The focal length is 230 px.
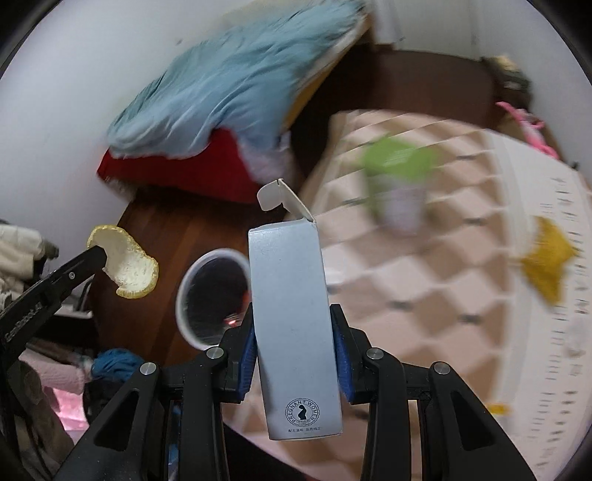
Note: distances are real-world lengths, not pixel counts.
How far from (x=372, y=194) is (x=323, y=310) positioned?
7.06 inches

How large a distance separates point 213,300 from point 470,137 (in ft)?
2.399

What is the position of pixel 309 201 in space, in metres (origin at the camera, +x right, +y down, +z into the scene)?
(0.022, -0.069, 0.313)

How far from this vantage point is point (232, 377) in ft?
0.217

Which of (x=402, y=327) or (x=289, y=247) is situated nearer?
(x=289, y=247)

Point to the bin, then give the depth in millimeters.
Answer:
(184, 292), 553 millimeters

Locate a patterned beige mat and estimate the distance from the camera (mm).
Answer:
[425,280], 212 mm

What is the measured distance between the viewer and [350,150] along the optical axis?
330 millimetres

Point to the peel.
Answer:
(129, 264)

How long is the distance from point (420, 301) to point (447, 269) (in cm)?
4.8

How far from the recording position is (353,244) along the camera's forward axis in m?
0.261

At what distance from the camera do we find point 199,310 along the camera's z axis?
584mm

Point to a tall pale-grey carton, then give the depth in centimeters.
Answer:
(292, 317), 9.1 centimeters

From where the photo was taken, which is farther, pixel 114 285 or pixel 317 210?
pixel 114 285

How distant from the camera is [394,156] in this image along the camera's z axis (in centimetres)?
18.9

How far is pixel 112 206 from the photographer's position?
132.3 cm

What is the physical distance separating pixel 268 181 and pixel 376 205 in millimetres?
481

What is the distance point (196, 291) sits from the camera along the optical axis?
23.01 inches

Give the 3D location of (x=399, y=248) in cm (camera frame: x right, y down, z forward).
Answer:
(11.8, -0.3, 23.8)

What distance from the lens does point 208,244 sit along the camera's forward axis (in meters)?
0.977

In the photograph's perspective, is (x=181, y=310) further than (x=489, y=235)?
Yes

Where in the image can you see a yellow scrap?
(547, 259)
